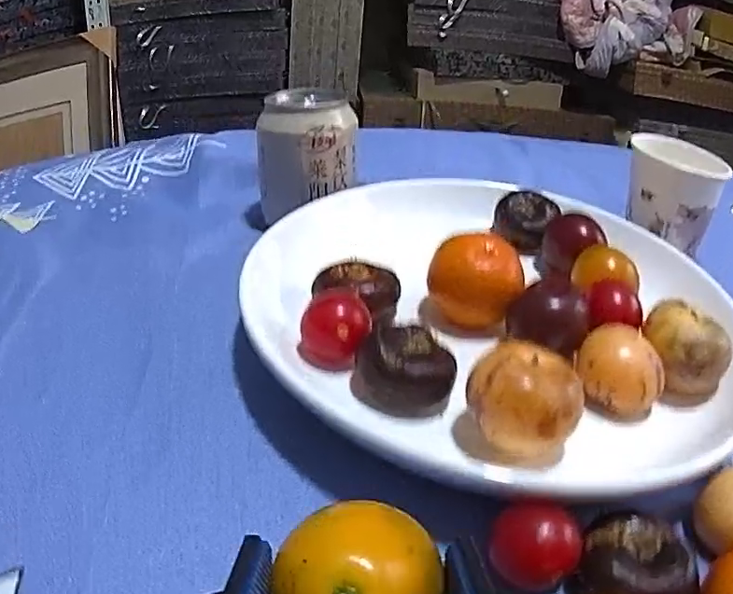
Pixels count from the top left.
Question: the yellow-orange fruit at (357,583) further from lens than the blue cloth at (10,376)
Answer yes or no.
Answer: no

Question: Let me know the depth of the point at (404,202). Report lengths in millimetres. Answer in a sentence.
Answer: The camera sees the point at (404,202) at a depth of 358 millimetres.

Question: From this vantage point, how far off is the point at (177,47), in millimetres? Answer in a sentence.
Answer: From the viewpoint of this photo, the point at (177,47) is 1178 millimetres away.

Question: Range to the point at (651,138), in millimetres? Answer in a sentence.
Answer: The camera sees the point at (651,138) at a depth of 359 millimetres.

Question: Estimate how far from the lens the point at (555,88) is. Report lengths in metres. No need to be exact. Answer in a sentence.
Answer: In this image, the depth of the point at (555,88) is roughly 1.26 metres.

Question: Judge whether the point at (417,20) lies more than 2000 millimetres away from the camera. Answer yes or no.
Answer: no

